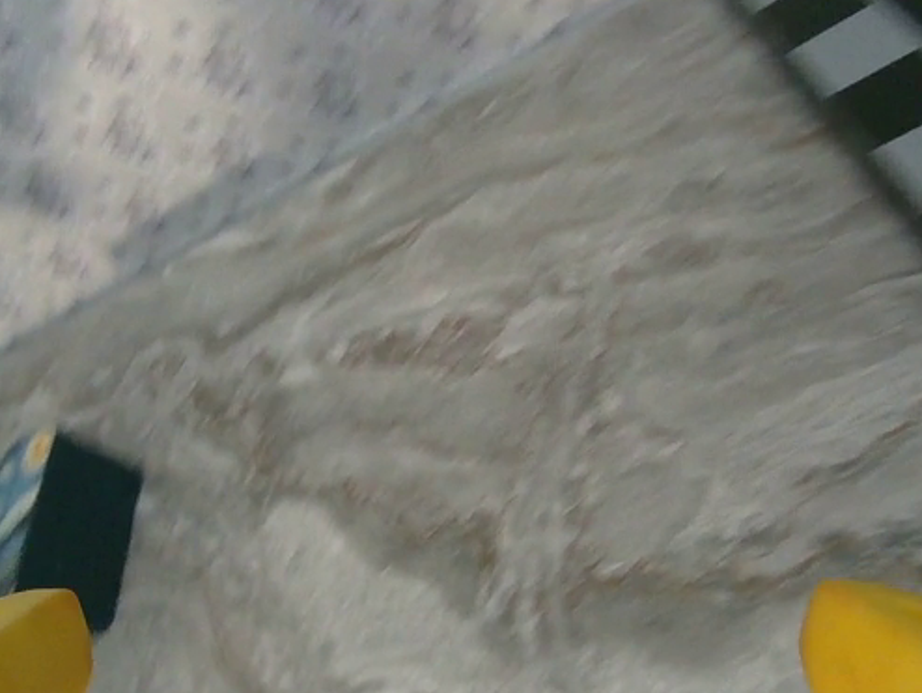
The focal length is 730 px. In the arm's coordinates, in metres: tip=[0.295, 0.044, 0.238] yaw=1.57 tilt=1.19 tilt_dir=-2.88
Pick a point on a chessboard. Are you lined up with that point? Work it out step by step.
Chessboard: pixel (891, 4)
Going straight down, the gripper lands: below the image
Offset right in the image ≈ 0.136 m
Offset up in the image ≈ 0.292 m
Image right, in the arm's axes = (cos(yaw), sin(yaw)) = (cos(1.57), sin(1.57)) = (0.001, 1.000)
Image up, in the arm's axes = (-sin(yaw), cos(yaw)) = (-1.000, 0.001)
Move = offset right * image right + offset up * image up = 0.136 * (0.001, 1.000) + 0.292 * (-1.000, 0.001) = (-0.292, 0.136) m
New position = tip + move = (0.295, 0.044) + (-0.292, 0.136) = (0.003, 0.180) m
Length of the move = sqrt((-0.292)^2 + 0.136^2) = 0.322 m
Lined up (within 0.02 m)? 0.322 >= 0.02, so no
